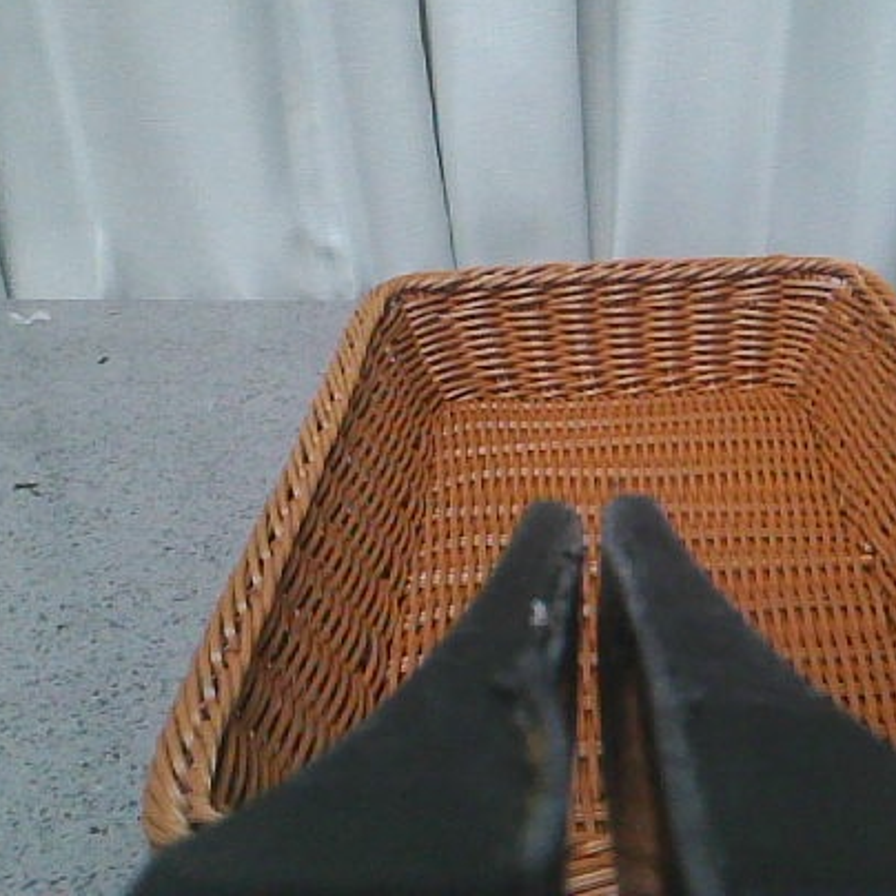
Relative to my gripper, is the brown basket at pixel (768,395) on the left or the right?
right
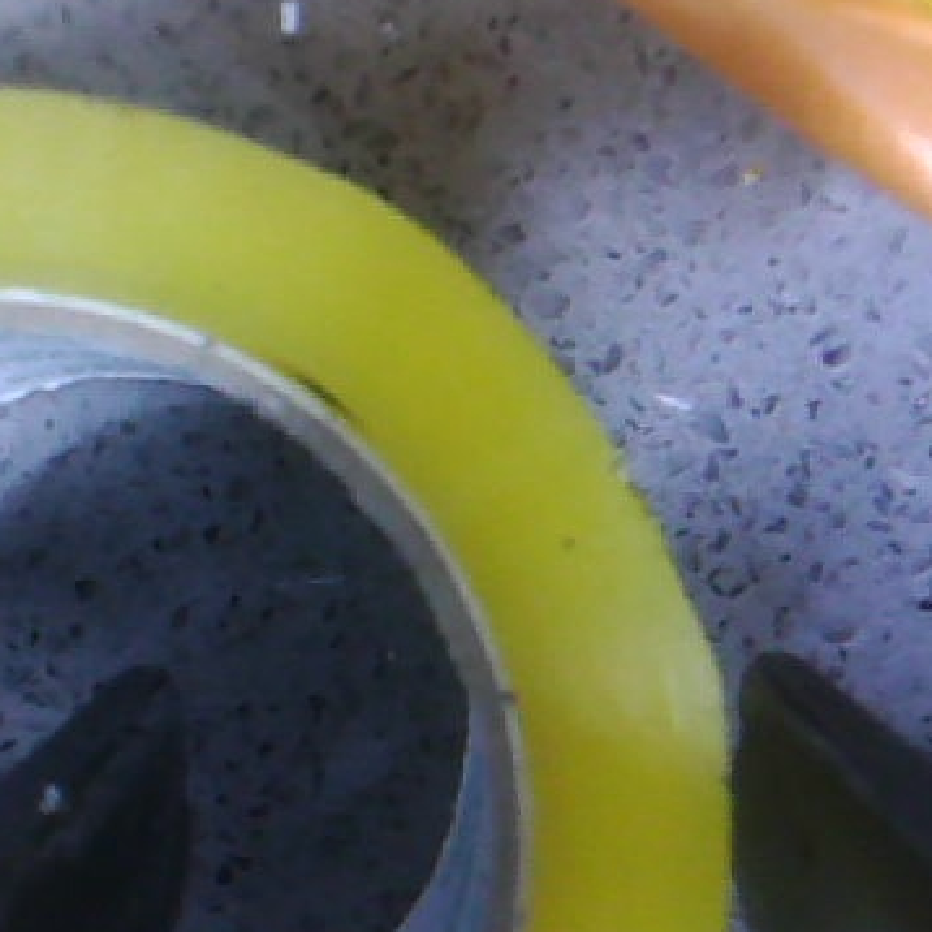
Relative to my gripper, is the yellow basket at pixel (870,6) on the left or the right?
right
